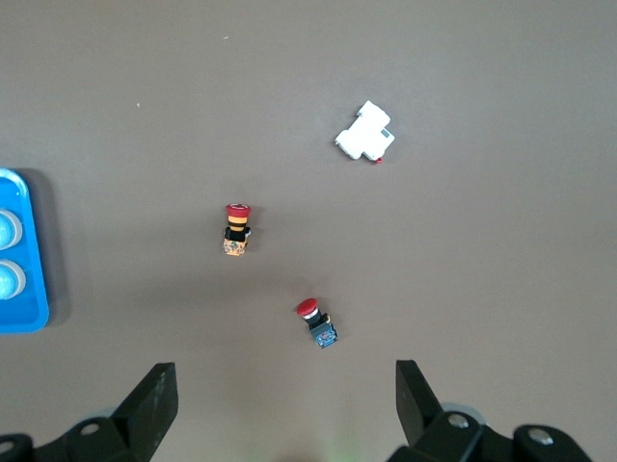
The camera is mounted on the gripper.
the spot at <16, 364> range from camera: 64.5 centimetres.
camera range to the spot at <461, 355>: 65.3 centimetres.
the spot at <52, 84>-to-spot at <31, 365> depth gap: 8.8 centimetres.
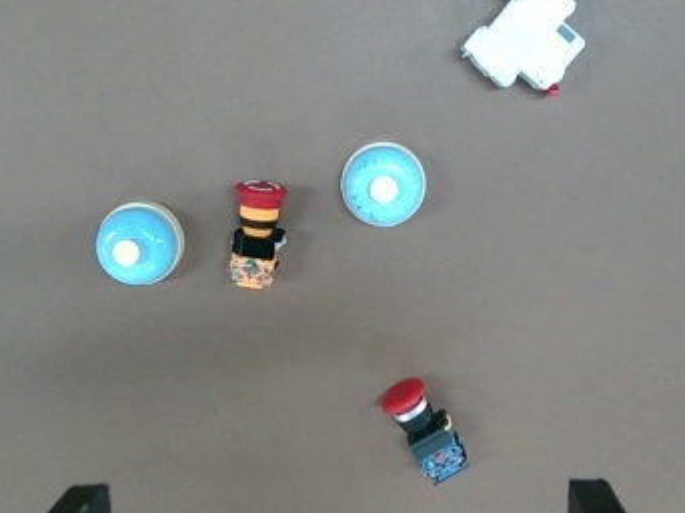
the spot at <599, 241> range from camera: 59.5 centimetres.
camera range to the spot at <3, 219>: 61.8 centimetres.
